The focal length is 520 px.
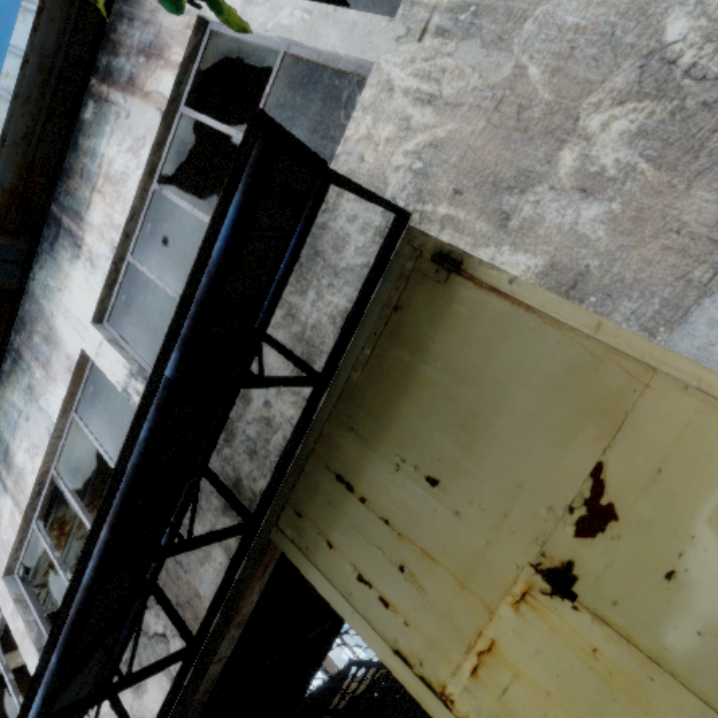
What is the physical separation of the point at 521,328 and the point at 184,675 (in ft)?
14.8

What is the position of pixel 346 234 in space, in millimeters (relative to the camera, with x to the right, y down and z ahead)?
(-108, -1016, 4185)

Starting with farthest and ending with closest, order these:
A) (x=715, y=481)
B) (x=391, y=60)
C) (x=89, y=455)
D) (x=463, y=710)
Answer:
(x=89, y=455)
(x=391, y=60)
(x=463, y=710)
(x=715, y=481)

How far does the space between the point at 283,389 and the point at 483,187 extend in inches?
91.0

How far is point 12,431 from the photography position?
7465mm

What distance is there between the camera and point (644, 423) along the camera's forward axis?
2909mm

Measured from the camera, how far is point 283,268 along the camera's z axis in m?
4.46

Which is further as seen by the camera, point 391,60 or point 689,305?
point 391,60

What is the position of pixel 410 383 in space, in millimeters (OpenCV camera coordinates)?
(373, 173, 3763)

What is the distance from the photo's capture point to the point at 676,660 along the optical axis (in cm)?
279

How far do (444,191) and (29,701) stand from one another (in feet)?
15.0

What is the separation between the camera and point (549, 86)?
330 cm

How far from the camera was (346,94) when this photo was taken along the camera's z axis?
9933 millimetres

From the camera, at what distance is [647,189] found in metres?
2.96

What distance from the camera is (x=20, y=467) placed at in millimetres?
7267

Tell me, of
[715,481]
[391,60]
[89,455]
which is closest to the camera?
[715,481]

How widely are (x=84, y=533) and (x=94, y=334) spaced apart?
654cm

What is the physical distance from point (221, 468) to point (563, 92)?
13.5ft

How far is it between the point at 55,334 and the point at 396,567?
5.62 meters

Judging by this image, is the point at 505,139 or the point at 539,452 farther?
the point at 505,139

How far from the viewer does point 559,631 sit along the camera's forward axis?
3.13 m

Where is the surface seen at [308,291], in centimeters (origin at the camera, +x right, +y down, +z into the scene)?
(-43, -58, 439)

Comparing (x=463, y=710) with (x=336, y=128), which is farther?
(x=336, y=128)
